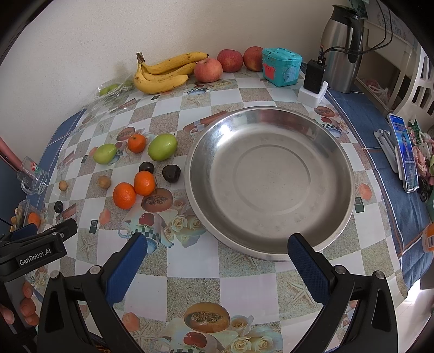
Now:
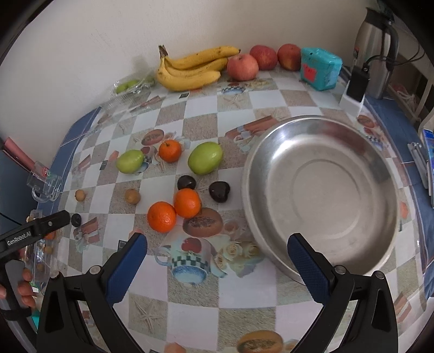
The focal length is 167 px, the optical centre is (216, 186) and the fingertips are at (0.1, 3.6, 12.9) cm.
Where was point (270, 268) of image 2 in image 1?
[212, 240]
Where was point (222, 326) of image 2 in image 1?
[170, 296]
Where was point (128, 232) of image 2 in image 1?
[99, 213]
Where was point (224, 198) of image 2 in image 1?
[175, 179]
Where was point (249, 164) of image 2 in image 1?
[193, 150]
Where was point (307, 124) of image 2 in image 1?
[255, 114]
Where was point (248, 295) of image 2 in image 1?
[192, 265]
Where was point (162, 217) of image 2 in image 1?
[122, 194]
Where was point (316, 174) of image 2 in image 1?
[262, 158]
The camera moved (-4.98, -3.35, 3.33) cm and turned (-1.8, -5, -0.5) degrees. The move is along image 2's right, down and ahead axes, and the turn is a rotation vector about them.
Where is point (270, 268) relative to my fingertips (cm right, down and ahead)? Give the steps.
Same point in image 1: (212, 240)
Lens distortion: too large to triangulate
Depth by eye ~ 16.7 cm
Right of the camera ~ 6.2 cm
Down from the camera ~ 9.4 cm
Offset = (right, down, depth) - fingertips = (6.2, 9.4, 16.7) - (0.1, 3.6, 12.9) = (6.1, 5.8, 3.8) cm
Between the fingers? no
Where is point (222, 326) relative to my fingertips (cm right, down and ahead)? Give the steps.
Same point in image 1: (170, 296)
Lens distortion: too large to triangulate
Depth by eye ~ 14.4 cm
Right of the camera ~ 0.7 cm
Down from the camera ~ 16.4 cm
Offset = (right, down, depth) - fingertips = (0.7, 16.4, 14.4) - (0.1, 3.6, 12.9) = (0.6, 12.8, 1.5) cm
Between the fingers? no
